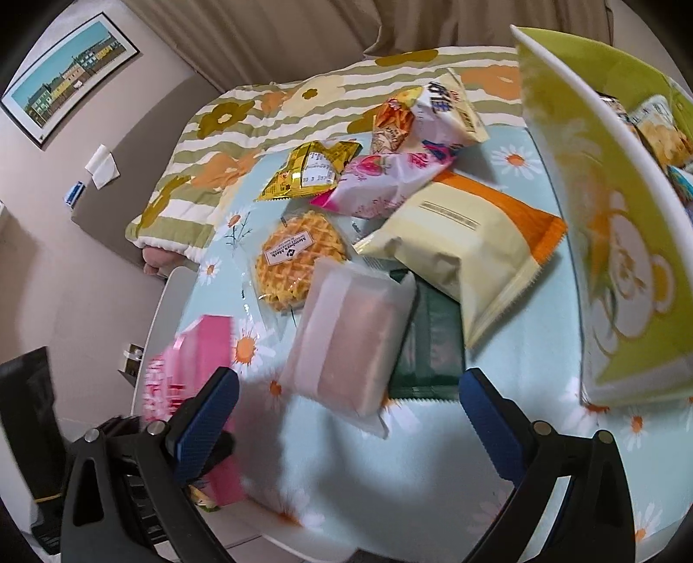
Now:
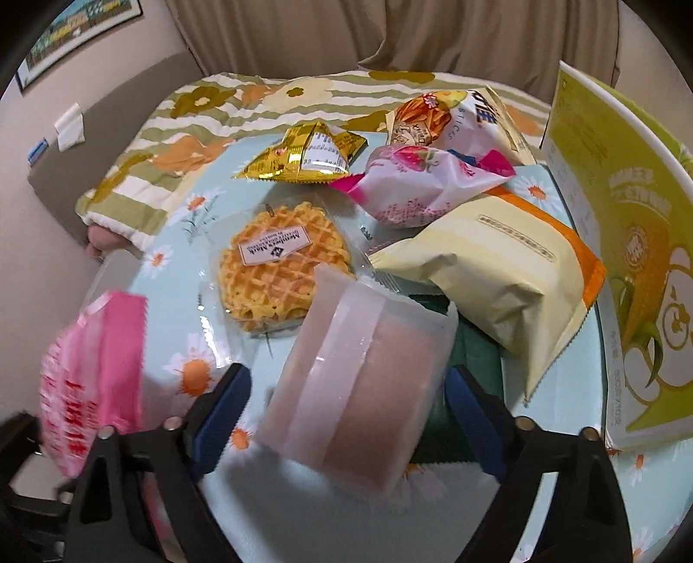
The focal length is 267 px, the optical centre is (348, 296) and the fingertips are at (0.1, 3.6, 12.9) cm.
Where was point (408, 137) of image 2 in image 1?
[384, 140]
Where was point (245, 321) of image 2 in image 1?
[274, 303]
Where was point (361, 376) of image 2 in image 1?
[337, 330]
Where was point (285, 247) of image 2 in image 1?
[296, 248]
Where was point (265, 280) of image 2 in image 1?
[284, 273]
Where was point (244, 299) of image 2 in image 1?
[272, 288]
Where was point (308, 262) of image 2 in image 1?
[312, 257]
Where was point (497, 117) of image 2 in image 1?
[453, 103]
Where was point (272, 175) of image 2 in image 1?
[282, 195]
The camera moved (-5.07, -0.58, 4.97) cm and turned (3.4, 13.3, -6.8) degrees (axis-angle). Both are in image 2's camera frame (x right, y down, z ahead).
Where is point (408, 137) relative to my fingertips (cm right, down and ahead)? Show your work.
In image 1: (384, 140)
Lens distortion: large, but it has little effect on this depth
With the camera's turn undone = (384, 140) rotated by (-3.4, -13.3, 6.8) degrees = (338, 164)
Disparity in x = 338 - 408 = -70 px
Pixels from centre = 338 - 348 = -10 px
Depth = (focal length * move right - pixels from centre * move ahead) / disparity = (267 * (-5.07) - (-10) * 4.97) / (-70) = (-1353.69 - (-49.7)) / (-70) = -1303.99 / (-70) = 18.6 cm
Right of the camera: about 4.9 cm
Down from the camera: about -13.0 cm
Offset = (right, down, depth) - fingertips = (4.9, -13.0, 18.6) - (0.1, 3.6, 12.9) = (4.8, -16.6, 5.7) cm
If I closed now, would that point be between the fingertips? no
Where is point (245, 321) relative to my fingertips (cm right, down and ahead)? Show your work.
In image 1: (274, 303)
Lens distortion: small
With the camera's turn undone = (274, 303) rotated by (-3.4, -13.3, 6.8) degrees = (200, 307)
Disparity in x = 200 - 245 = -45 px
Pixels from centre = 200 - 348 = -148 px
Depth = (focal length * move right - pixels from centre * move ahead) / disparity = (267 * (-5.07) - (-148) * 4.97) / (-45) = (-1353.69 - (-735.56)) / (-45) = -618.13 / (-45) = 13.7 cm
Right of the camera: about -5.5 cm
Down from the camera: about 1.3 cm
Offset = (right, down, depth) - fingertips = (-5.5, 1.3, 13.7) - (0.1, 3.6, 12.9) = (-5.6, -2.3, 0.8) cm
If I closed now, would that point be between the fingertips? no
